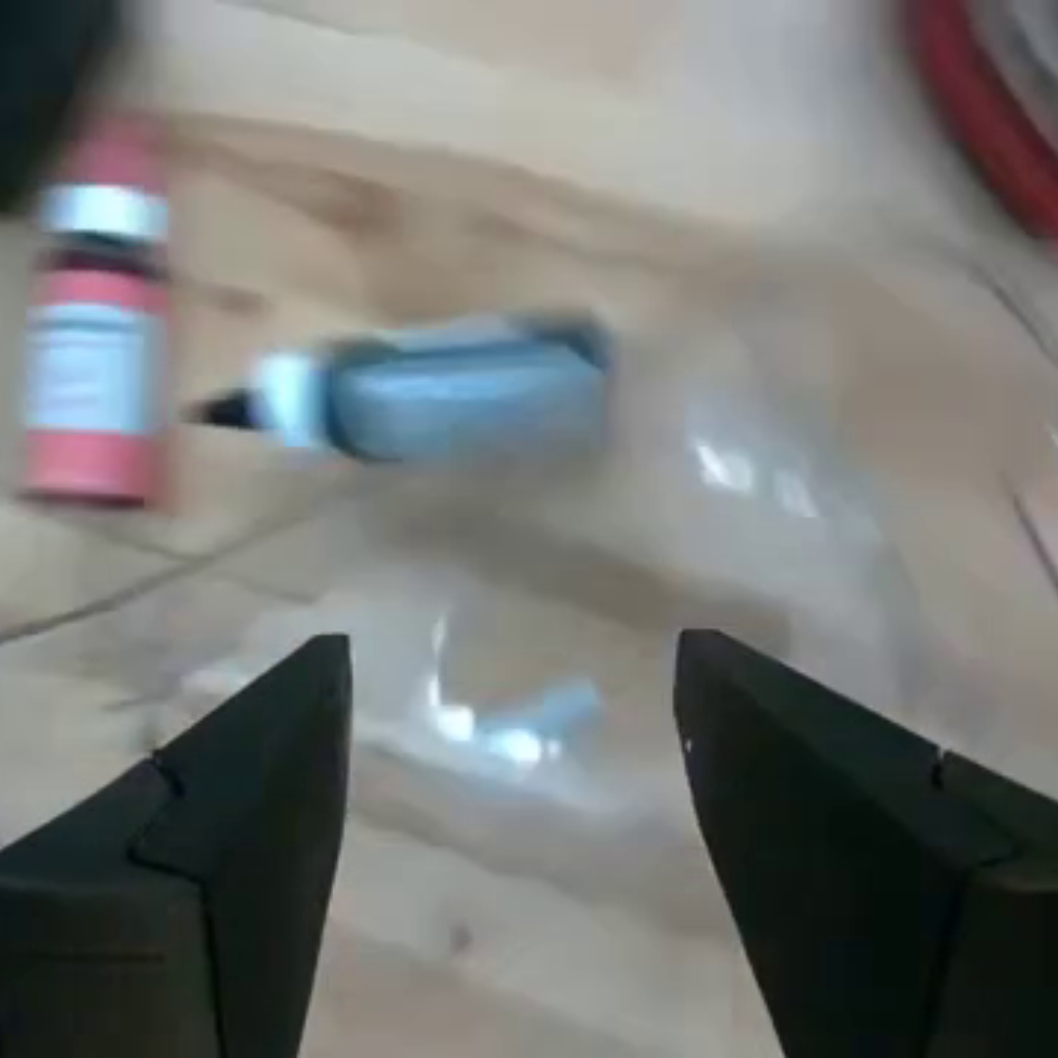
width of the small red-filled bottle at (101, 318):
3.7 centimetres
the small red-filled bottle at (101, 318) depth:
28.0 centimetres
